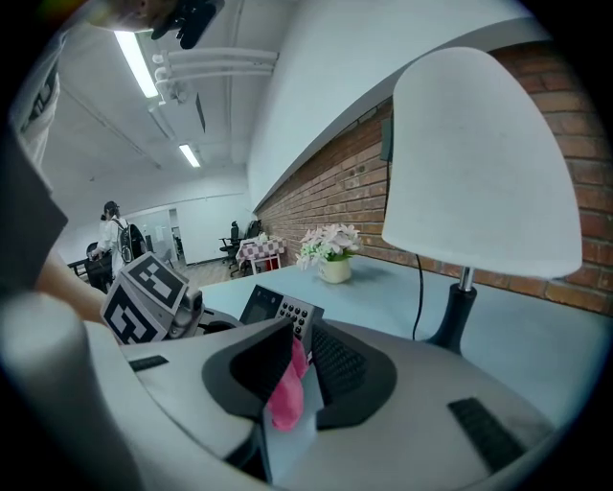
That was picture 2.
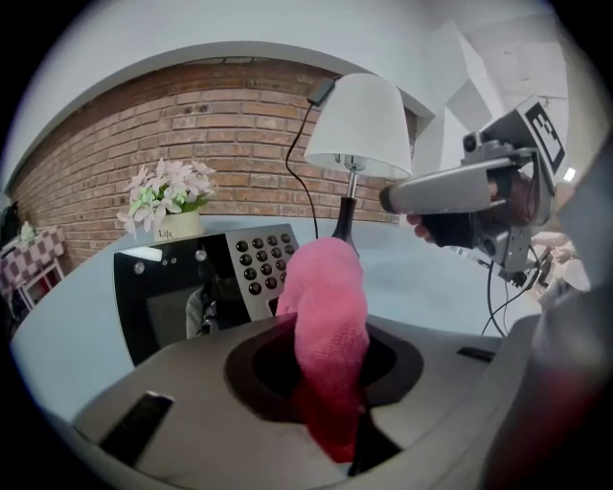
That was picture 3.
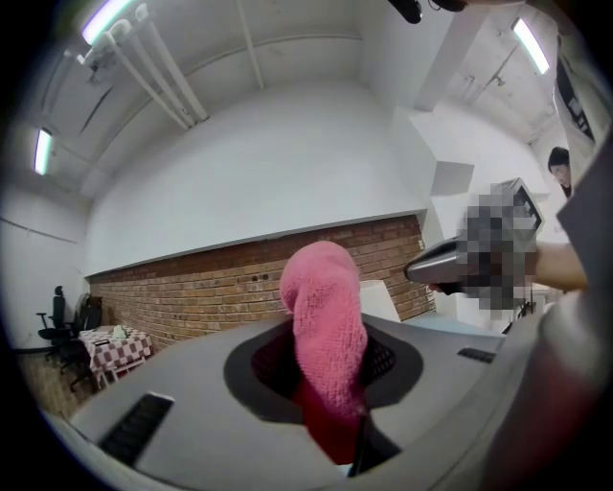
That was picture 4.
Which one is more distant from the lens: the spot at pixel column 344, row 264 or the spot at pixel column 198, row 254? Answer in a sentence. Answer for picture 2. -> Between the spot at pixel column 344, row 264 and the spot at pixel column 198, row 254, the one lying at greater depth is the spot at pixel column 198, row 254.
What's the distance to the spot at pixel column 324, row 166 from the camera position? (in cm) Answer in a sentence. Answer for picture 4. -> In camera coordinates, the spot at pixel column 324, row 166 has a depth of 79.8 cm.
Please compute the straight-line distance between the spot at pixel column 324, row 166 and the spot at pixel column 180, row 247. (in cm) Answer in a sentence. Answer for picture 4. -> The direct distance between the spot at pixel column 324, row 166 and the spot at pixel column 180, row 247 works out to 104.0 cm.
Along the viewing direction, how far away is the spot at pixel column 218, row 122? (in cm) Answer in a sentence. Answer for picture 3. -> The z-distance from the camera to the spot at pixel column 218, row 122 is 39.2 cm.
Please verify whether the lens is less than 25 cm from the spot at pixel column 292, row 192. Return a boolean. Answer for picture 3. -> false
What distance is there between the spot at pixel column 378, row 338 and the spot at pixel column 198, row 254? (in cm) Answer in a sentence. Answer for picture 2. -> The spot at pixel column 378, row 338 and the spot at pixel column 198, row 254 are 484.5 cm apart.
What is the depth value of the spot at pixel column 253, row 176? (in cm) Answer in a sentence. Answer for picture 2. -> The depth at the spot at pixel column 253, row 176 is 275.6 cm.
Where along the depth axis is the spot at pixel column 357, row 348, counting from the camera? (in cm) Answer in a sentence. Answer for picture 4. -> Along the camera's viewing axis, the spot at pixel column 357, row 348 is 7.0 cm out.
